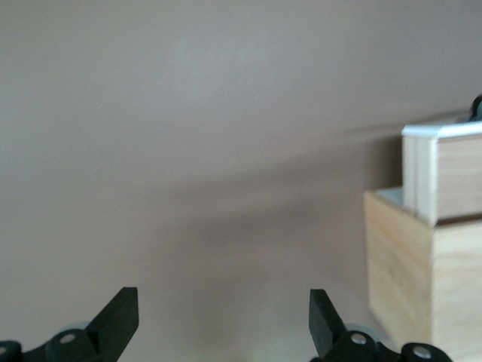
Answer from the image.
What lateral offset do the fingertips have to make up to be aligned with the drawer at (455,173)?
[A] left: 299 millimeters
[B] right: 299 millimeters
[B]

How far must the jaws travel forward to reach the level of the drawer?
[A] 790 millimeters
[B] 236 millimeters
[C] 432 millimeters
[B]

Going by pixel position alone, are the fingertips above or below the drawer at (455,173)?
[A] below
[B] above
[A]

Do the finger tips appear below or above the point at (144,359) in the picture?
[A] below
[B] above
[B]

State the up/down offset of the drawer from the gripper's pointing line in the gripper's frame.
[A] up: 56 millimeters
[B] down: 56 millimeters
[A]

